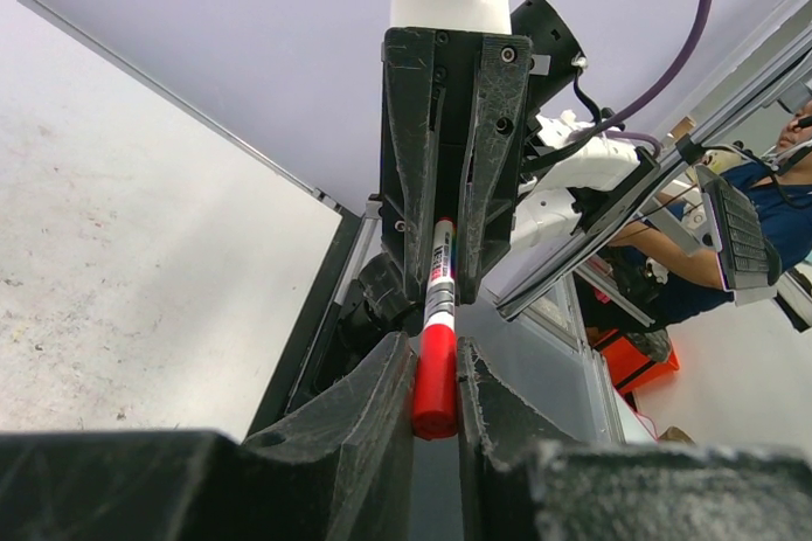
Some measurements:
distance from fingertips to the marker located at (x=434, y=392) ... 2.7 cm
